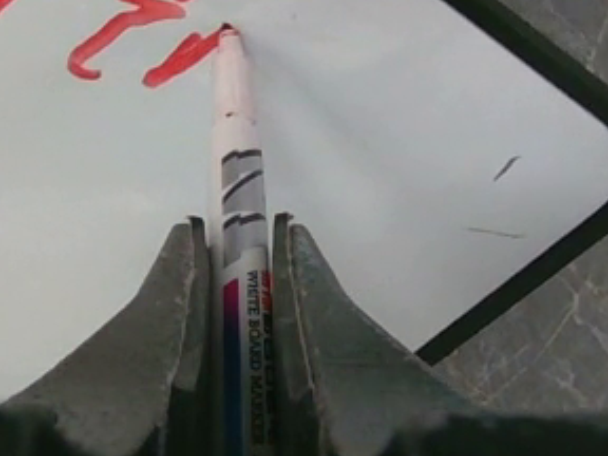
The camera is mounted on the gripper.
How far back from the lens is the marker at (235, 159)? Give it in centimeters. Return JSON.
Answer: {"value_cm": 15.7}
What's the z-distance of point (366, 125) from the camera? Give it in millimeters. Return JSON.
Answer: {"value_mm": 197}
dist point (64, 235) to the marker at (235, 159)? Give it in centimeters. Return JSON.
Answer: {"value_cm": 9.3}
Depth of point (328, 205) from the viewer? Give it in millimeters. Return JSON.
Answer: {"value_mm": 212}
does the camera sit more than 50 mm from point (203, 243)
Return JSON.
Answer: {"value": true}
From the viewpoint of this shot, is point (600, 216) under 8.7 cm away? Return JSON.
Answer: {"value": false}
